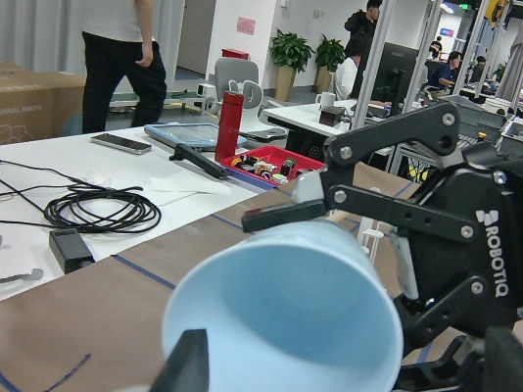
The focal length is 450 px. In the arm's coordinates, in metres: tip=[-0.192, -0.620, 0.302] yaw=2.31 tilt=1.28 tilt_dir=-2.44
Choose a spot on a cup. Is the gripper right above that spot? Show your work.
Cup: pixel (292, 305)
Where the gripper would land: (351, 336)
Offset right in the picture: about -0.020 m
Offset up in the picture: about 0.044 m
Picture right, in the arm's axes = (cos(yaw), sin(yaw)) = (cos(2.31), sin(2.31)) = (-0.674, 0.739)
Picture up, in the arm's axes = (-sin(yaw), cos(yaw)) = (-0.739, -0.674)
Move = offset right * picture right + offset up * picture up = -0.020 * (-0.674, 0.739) + 0.044 * (-0.739, -0.674) = (-0.019, -0.044) m
New position = tip + move = (-0.192, -0.620) + (-0.019, -0.044) = (-0.211, -0.664) m
Length of the move = sqrt((-0.019)^2 + (-0.044)^2) = 0.048 m
Lined up (within 0.02 m)? 0.048 >= 0.02, so no
